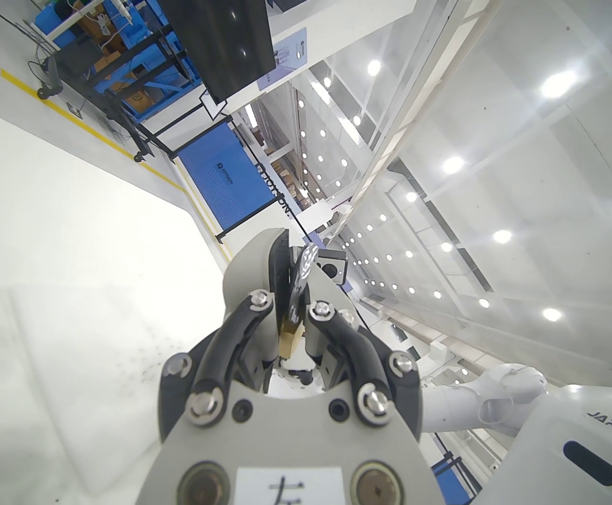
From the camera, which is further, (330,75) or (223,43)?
(330,75)

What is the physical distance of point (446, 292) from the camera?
5.83 meters

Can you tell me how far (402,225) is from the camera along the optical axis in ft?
19.85

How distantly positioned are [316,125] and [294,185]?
176.1 centimetres

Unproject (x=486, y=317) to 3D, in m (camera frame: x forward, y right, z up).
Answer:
(5.090, 4.412, -1.522)

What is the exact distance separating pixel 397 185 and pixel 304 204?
8.701ft

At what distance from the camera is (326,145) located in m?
6.27

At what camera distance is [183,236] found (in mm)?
621

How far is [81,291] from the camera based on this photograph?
263mm

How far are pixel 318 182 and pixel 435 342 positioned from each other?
222.33 inches

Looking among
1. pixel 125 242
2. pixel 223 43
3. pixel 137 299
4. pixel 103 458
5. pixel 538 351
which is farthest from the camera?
pixel 538 351

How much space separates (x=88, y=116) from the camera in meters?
1.80

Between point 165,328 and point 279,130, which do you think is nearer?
point 165,328

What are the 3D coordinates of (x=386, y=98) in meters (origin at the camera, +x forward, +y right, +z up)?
(4.367, 1.761, 3.035)

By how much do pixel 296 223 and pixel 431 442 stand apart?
141.96 inches

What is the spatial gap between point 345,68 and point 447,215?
12.133 ft

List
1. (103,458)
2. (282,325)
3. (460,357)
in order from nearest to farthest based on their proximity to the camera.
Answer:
(282,325), (103,458), (460,357)

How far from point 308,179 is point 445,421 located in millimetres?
7146

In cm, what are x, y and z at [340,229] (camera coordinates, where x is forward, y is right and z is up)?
(745.3, 141.9, 75.3)

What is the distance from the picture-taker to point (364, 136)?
5263 millimetres

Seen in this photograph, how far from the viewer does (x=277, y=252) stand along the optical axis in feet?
0.37

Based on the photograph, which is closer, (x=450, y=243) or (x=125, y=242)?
(x=125, y=242)

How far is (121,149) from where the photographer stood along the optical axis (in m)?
2.06
